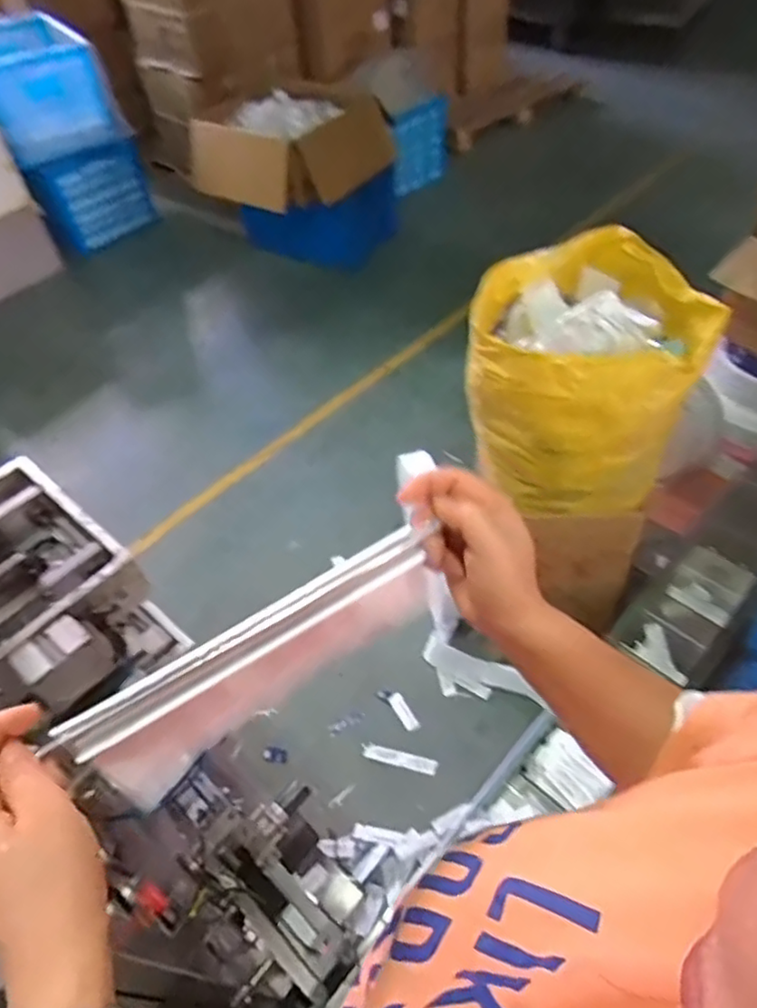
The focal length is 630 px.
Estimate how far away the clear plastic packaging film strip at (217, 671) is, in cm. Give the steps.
Opposite edges: (68, 786), (426, 582)
Real size ≈ 24.6 cm
Size in pixels = sqrt((426 - 68)^2 + (786 - 582)^2) = 412 px
Depth = focal length * real size / size in pixels = 630 * 24.6 / 412 = 37.6 cm
